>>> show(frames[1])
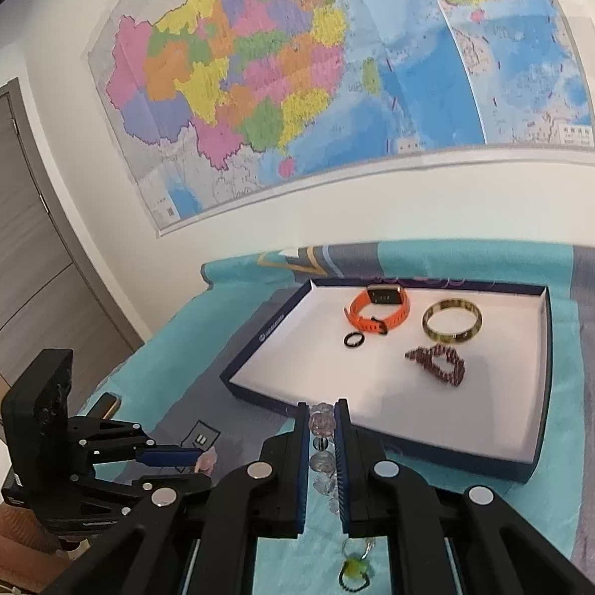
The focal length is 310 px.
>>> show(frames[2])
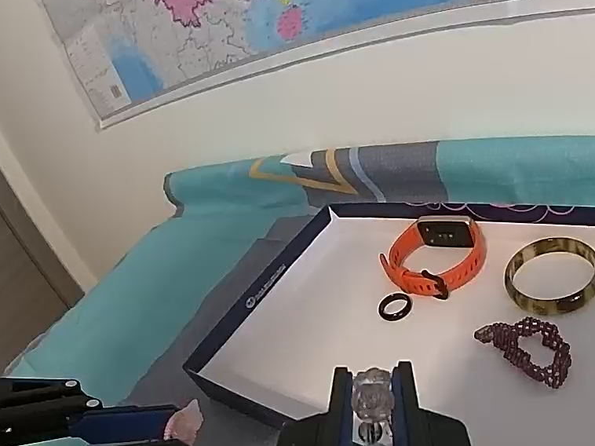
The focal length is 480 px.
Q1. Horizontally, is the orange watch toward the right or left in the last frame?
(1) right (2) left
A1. 1

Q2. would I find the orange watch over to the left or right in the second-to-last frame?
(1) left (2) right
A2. 2

